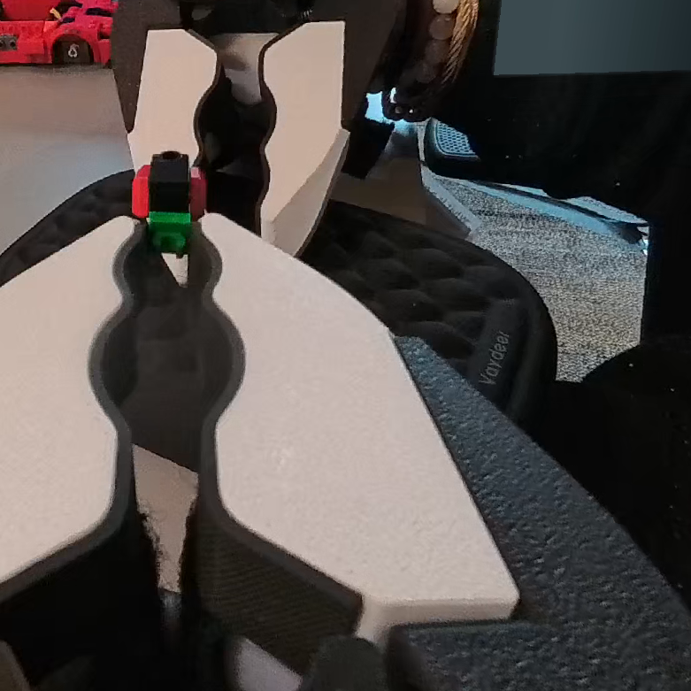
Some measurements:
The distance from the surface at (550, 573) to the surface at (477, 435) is 0.7 inches.
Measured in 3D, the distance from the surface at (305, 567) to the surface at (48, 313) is 2.0 inches.
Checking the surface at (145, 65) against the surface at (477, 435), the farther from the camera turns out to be the surface at (145, 65).
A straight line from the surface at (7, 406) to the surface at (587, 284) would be 57.6 inches long.
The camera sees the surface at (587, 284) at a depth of 57.6 inches.
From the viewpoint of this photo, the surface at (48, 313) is 3.7 inches away.
